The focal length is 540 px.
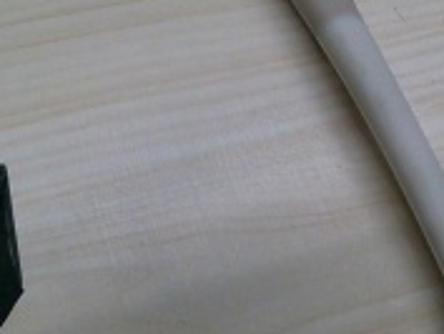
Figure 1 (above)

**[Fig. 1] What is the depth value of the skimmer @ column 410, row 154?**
about 15.7 cm

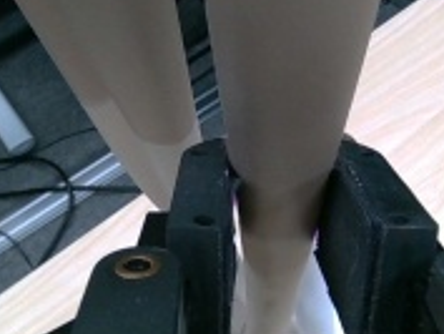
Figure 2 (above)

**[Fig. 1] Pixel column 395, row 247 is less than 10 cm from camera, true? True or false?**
false

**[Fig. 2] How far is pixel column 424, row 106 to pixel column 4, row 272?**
about 102.6 cm

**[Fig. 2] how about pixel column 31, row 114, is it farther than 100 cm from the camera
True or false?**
true

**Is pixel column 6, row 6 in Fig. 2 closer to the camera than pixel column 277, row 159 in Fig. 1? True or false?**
false

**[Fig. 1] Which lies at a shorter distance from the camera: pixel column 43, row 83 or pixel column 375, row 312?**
pixel column 375, row 312

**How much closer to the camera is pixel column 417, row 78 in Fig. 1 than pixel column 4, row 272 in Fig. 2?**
103.3 cm

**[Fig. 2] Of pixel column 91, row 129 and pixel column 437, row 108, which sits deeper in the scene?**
pixel column 91, row 129

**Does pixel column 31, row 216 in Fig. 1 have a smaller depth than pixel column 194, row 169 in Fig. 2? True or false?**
false

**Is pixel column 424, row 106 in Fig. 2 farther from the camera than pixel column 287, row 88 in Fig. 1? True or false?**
true

